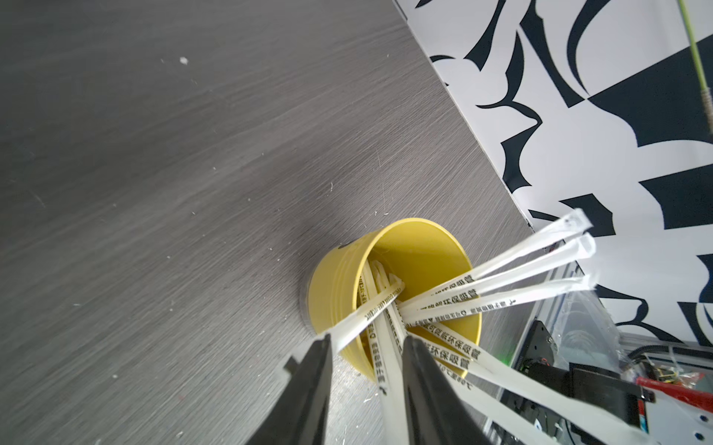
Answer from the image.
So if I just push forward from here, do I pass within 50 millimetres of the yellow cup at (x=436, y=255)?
no

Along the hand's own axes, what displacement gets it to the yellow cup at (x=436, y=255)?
right by 67 millimetres; down by 46 millimetres; forward by 123 millimetres

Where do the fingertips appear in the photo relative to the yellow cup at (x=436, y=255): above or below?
below

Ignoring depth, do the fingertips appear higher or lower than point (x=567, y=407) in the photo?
higher

